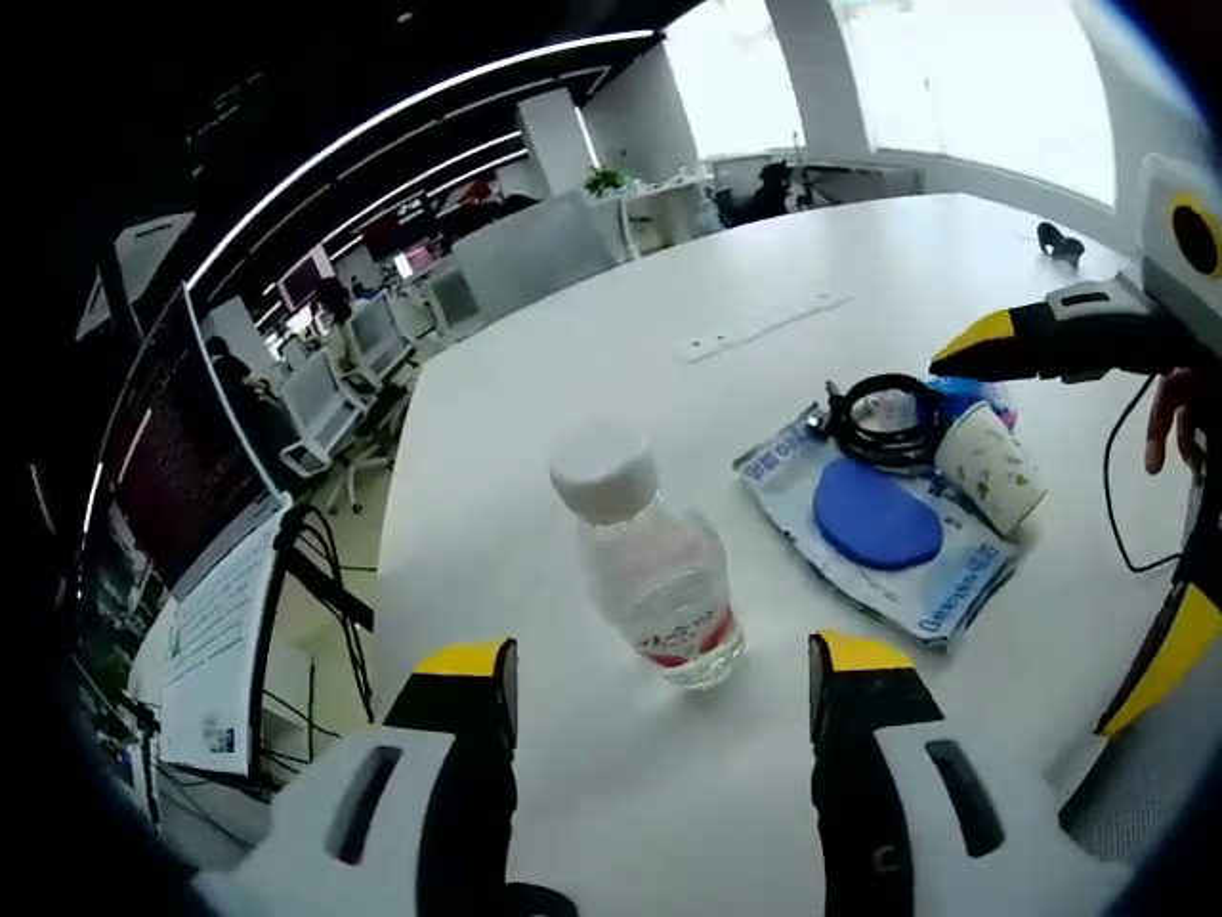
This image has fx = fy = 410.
1. Tapping the blue disc on its right edge sends it which way, toward the centre or away from the centre of the image?
Toward the centre
2. In a left-right flipped copy of this picture, which side would the smooth white plastic cap at [604, 476] be on relative to the blue disc, right or left?
Right
3. Would it be wrong to call the blue disc the larger one compared with the smooth white plastic cap at [604, 476]?
No
4. Suppose a cable pulls the bottle at [655, 562] and the blue disc toward the lens at the same speed. Does the bottle at [655, 562] arrive first?
Yes
5. To make the smooth white plastic cap at [604, 476] as far from the camera as the blue disc, which way would the smooth white plastic cap at [604, 476] need to move, away from the camera or toward the camera?
Away from the camera
6. Is it a mistake to think the blue disc is larger in real life than the smooth white plastic cap at [604, 476]?
No
